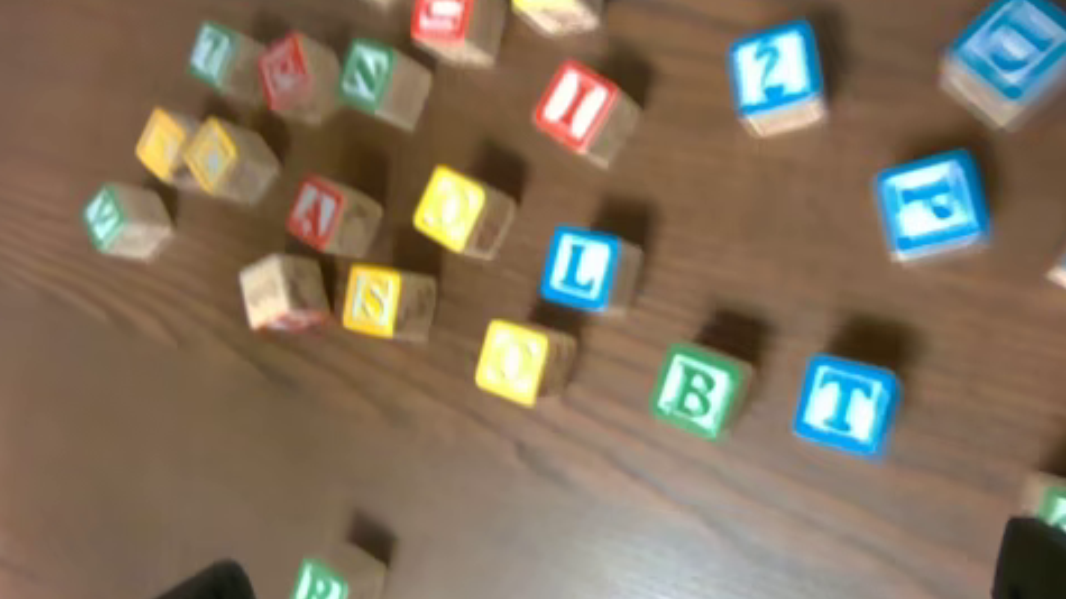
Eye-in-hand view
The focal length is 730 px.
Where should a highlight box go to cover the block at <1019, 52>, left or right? Right.
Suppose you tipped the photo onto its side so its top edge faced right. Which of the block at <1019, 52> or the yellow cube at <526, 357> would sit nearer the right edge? The block.
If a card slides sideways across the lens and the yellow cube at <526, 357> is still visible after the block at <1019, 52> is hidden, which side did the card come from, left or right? Right.
